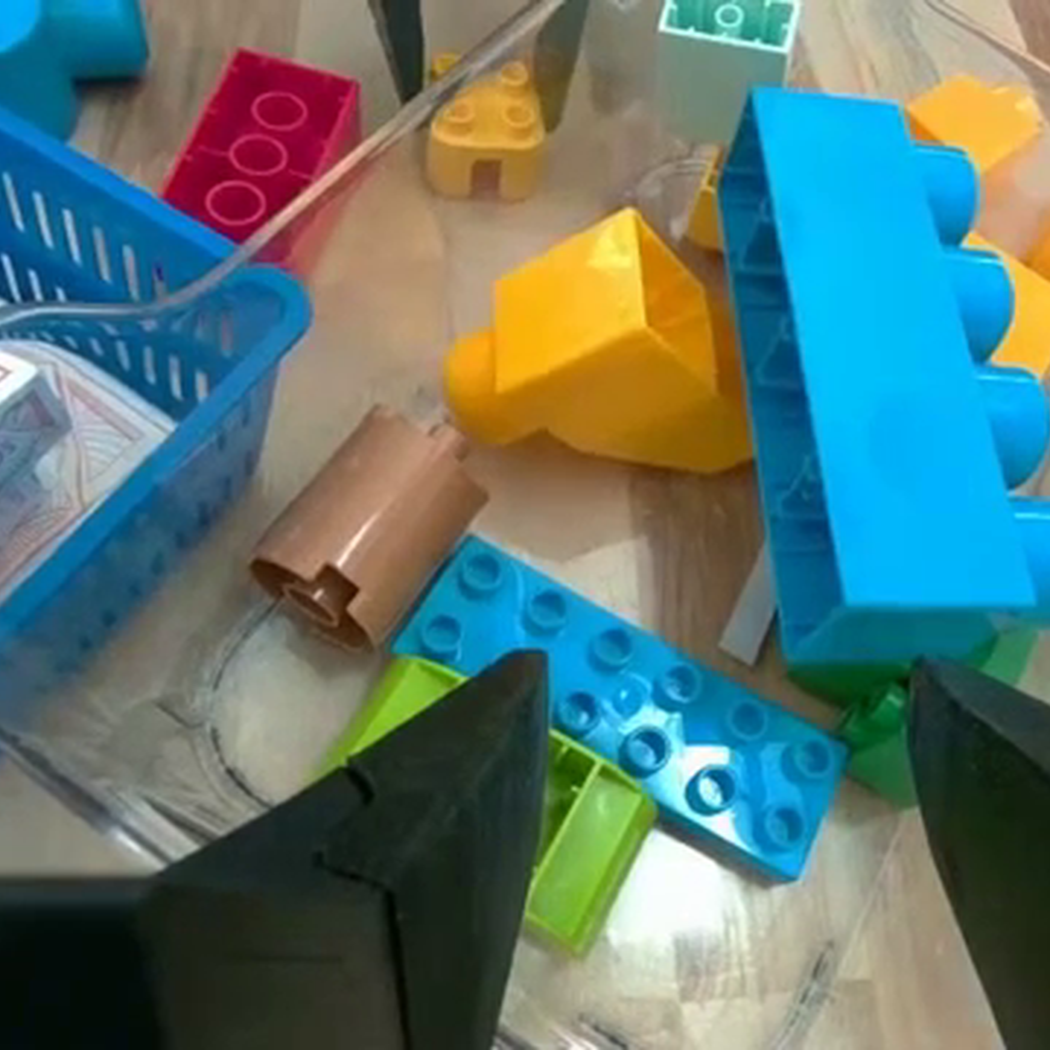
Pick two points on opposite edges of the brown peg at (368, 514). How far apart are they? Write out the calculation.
Physical span ≈ 3.1 cm
Endpoints: (315, 473), (437, 568)
Span in pixels = sqrt((437 - 315)^2 + (568 - 473)^2) = 155 px
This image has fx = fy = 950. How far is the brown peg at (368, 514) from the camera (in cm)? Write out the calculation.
Distance = focal length * physical span / span in pixels = 950 * 3.1 / 155 = 19.0 cm
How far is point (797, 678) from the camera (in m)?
0.220
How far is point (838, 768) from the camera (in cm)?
20.6
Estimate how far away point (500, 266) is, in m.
0.260
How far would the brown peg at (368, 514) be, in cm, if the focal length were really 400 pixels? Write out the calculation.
Distance = focal length * physical span / span in pixels = 400 * 3.1 / 155 = 8.0 cm
